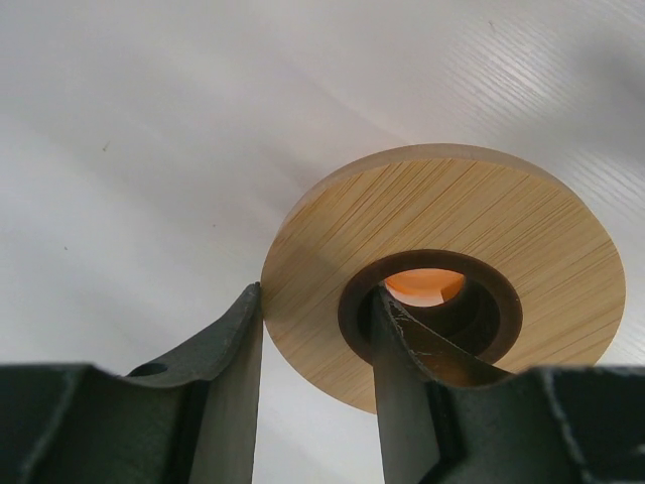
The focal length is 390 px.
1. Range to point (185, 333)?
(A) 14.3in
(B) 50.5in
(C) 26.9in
A
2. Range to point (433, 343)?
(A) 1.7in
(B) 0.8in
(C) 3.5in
C
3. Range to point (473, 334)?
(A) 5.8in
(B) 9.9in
A
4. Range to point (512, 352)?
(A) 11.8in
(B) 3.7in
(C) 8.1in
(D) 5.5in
D
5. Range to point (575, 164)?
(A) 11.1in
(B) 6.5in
A
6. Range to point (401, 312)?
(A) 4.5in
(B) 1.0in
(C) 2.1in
A
